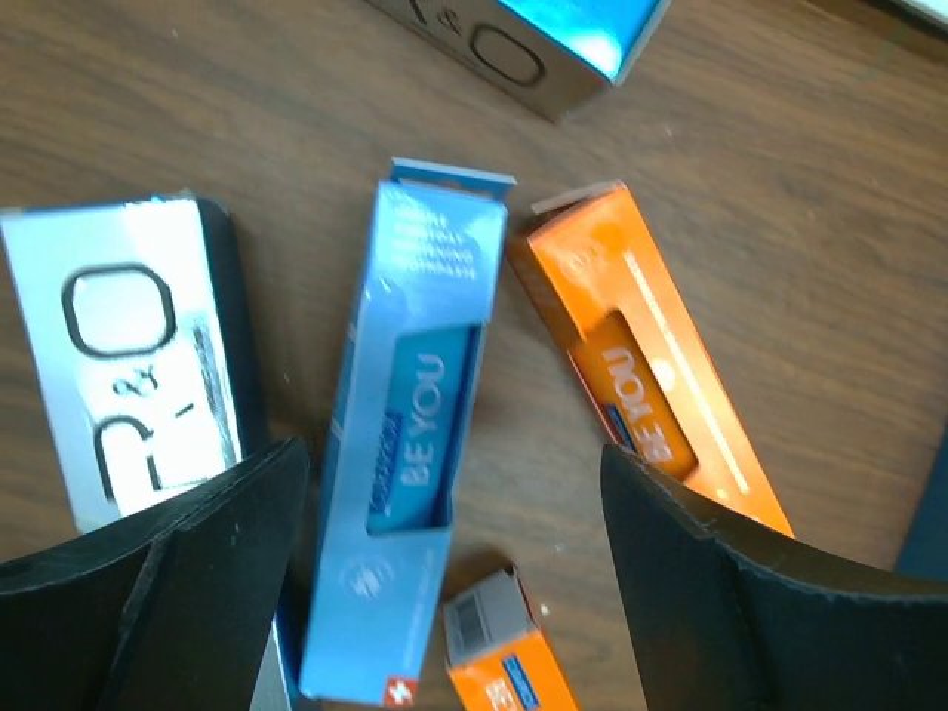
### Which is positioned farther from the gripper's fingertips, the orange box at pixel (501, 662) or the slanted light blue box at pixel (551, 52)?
the slanted light blue box

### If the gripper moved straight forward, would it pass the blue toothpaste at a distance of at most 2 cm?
yes

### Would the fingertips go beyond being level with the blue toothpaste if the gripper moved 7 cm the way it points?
yes

